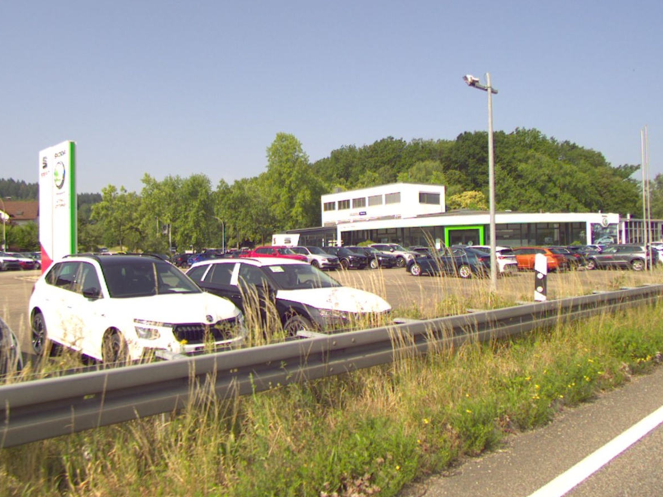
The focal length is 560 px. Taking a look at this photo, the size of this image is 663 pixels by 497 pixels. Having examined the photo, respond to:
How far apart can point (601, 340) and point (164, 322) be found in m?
5.13

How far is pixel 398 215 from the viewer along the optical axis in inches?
3171

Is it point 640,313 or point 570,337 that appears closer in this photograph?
point 570,337

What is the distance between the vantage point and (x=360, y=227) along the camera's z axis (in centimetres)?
7062

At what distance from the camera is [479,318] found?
577 centimetres

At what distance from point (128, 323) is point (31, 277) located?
3.76 m

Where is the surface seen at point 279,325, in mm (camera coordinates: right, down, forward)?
(-827, 1154, 8619)

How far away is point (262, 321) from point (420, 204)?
245 ft

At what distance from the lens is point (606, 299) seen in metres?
8.61

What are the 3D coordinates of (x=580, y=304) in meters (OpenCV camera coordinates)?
(3.18, 0.70, 7.86)

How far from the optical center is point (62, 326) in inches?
298

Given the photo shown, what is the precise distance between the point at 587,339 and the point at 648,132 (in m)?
32.7

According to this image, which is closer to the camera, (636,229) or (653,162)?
(653,162)

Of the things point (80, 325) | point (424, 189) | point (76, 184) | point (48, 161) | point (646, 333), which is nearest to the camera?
point (80, 325)

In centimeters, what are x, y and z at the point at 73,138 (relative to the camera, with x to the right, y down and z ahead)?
(-1130, -463, 2291)

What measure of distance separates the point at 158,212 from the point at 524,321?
225 ft

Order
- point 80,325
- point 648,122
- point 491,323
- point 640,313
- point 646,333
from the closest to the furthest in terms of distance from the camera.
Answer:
point 491,323 → point 80,325 → point 646,333 → point 640,313 → point 648,122

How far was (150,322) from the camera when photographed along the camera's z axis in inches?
244

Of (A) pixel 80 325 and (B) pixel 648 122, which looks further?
(B) pixel 648 122

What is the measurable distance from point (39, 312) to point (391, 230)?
2807 inches

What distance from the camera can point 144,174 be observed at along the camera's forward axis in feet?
233

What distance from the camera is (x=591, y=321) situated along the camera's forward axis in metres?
8.06

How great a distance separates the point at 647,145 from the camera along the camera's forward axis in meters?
35.4
